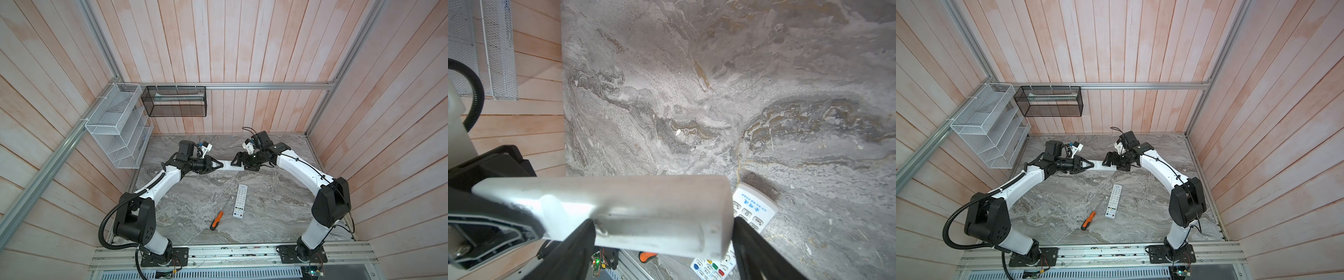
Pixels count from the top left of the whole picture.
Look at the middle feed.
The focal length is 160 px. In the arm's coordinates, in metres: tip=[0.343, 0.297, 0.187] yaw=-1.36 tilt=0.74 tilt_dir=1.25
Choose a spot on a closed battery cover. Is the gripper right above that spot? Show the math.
Closed battery cover: pixel (649, 232)
Where the gripper would land: (659, 226)
Gap right in the picture: about 0.003 m
Gap up in the picture: about 0.004 m
Picture right, in the arm's axes = (cos(yaw), sin(yaw)) = (cos(-1.36), sin(-1.36)) = (0.209, -0.978)
Picture up, in the arm's axes = (-sin(yaw), cos(yaw)) = (0.978, 0.209)
Move = gap right * picture right + gap up * picture up = 0.003 * (0.209, -0.978) + 0.004 * (0.978, 0.209) = (0.005, -0.002) m
Goal = tip + move = (0.343, 0.297) + (0.005, -0.002) = (0.348, 0.295) m
Length of the move = sqrt(0.005^2 + (-0.002)^2) = 0.005 m
Lined up (within 0.02 m)? 0.005 < 0.02, so yes
